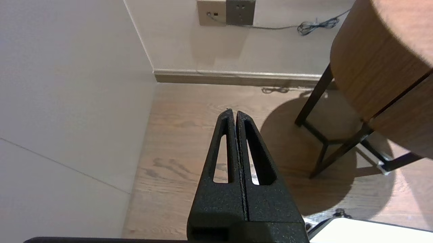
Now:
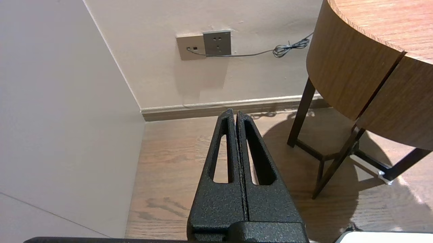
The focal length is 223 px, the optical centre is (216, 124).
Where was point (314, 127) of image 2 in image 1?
[325, 109]
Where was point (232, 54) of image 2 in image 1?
[254, 25]
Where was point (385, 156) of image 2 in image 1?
[388, 147]
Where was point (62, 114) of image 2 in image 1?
[79, 76]
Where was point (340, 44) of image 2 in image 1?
[372, 42]
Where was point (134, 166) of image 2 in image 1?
[144, 126]
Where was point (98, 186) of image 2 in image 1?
[111, 144]
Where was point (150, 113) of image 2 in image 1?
[162, 75]
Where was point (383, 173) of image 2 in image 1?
[382, 164]
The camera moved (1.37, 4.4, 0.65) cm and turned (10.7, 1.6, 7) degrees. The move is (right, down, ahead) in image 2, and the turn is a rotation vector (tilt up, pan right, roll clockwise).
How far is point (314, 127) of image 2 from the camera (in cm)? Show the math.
In image 1: (325, 109)
Lens distortion: small
Without the rotation = (325, 109) rotated by (-10.7, -1.6, -7) degrees = (317, 138)
Shift in y = 138 − 127 = 11 px
Pixels from centre = 138 − 124 = 14 px
Depth = (focal length × move down − pixels from centre × move ahead) ÷ shift = (223 × 4.4 − 14 × 0.65) ÷ 11 = (981.2 − 9.1) ÷ 11 = 972.1 ÷ 11 = 88.4 cm
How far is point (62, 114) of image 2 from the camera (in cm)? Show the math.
In image 1: (79, 76)
Lens distortion: small
Without the rotation = (79, 76) rotated by (-10.7, -1.6, -7) degrees = (70, 135)
Shift in y = 135 − 114 = 21 px
Pixels from centre = 135 − 124 = 11 px
Depth = (focal length × move down − pixels from centre × move ahead) ÷ shift = (223 × 4.4 − 11 × 0.65) ÷ 21 = (981.2 − 7.15) ÷ 21 = 974.05 ÷ 21 = 46.4 cm
